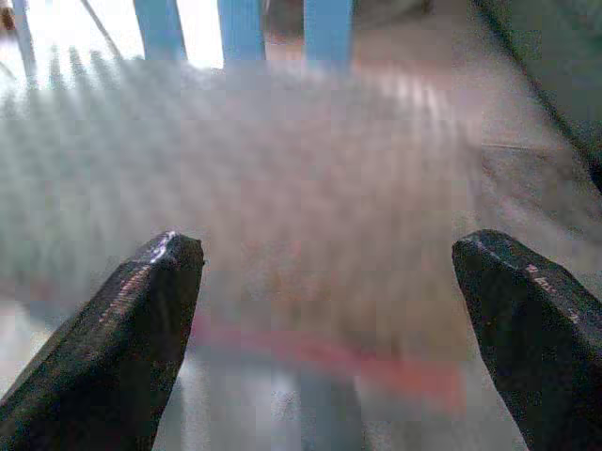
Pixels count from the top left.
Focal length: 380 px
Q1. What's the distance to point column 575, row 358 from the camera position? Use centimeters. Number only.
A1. 6.1

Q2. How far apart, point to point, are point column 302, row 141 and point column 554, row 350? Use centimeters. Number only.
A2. 17.3

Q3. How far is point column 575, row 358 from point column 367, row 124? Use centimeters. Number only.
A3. 18.9

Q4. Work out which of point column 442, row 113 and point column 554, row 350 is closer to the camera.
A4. point column 554, row 350

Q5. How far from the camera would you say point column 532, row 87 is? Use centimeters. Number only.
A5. 91.9

